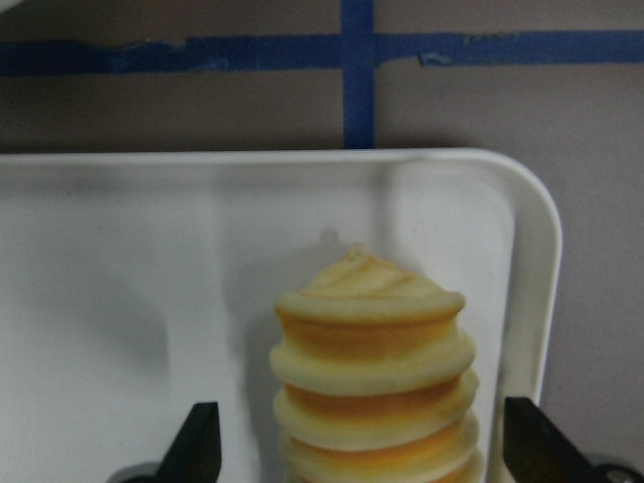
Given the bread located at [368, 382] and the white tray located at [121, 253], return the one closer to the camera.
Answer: The bread
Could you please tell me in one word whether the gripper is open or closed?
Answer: Open
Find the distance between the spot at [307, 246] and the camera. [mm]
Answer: Approx. 159 mm
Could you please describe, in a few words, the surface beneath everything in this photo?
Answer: A greyish surface with blue tape
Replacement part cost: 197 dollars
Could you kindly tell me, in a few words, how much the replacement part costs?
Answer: 197 dollars
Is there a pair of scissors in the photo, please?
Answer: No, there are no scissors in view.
